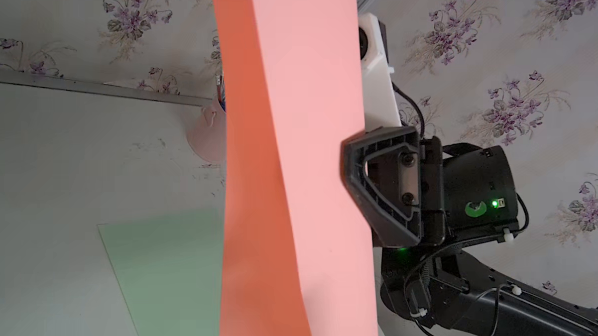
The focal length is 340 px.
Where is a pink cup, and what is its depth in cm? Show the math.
Position in the image: (205, 147)
Endpoints: (205, 160), (207, 105)
Size in pixels = sqrt((207 - 205)**2 + (160 - 105)**2) = 55 px
True size ~ 10.5 cm
Distance from the camera = focal length * true size / size in pixels = 340 * 10.5 / 55 = 64.9 cm
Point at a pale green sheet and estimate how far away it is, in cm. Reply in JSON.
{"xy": [166, 253], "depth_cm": 51.9}
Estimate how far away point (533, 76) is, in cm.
67.2
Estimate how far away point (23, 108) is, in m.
0.480
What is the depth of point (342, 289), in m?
0.151
